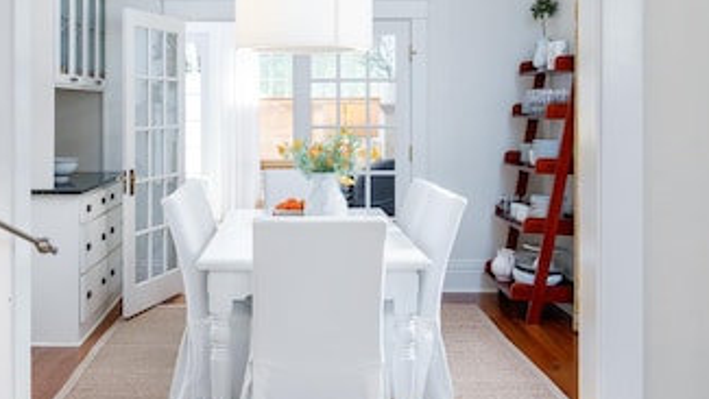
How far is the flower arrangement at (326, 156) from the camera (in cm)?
419.1
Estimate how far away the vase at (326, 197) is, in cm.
419.1
